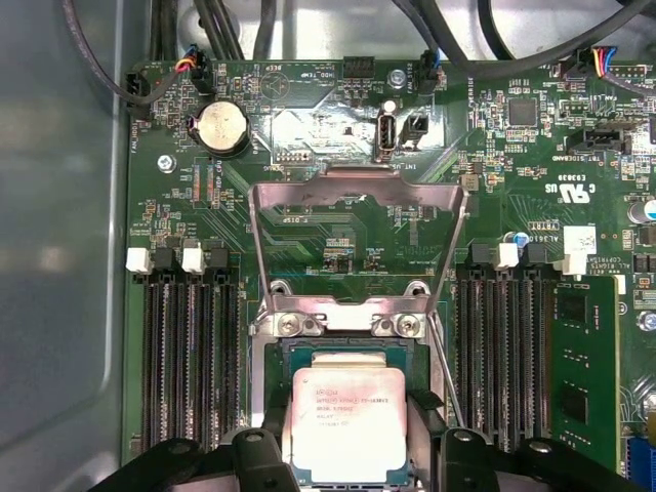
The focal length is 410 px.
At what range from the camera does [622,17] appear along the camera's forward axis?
153 mm

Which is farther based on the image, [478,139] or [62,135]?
[478,139]

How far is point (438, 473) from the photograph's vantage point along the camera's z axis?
105 millimetres

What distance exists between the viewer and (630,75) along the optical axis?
167 mm

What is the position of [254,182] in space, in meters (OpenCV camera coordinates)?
(-0.028, -0.027, 0.164)

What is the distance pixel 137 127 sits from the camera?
0.168m

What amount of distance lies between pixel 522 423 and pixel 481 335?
37mm

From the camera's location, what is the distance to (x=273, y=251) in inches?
6.47

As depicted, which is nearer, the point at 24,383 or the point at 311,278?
the point at 24,383

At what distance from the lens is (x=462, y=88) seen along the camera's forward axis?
16.7 centimetres

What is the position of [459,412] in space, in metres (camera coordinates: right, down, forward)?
(0.053, 0.064, 0.159)

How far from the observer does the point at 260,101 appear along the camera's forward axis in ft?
0.550

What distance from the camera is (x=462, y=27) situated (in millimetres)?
181

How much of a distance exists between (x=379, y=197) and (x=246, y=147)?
5.8cm

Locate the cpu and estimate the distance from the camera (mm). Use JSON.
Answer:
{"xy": [351, 422], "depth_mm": 151}

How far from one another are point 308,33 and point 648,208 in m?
0.159
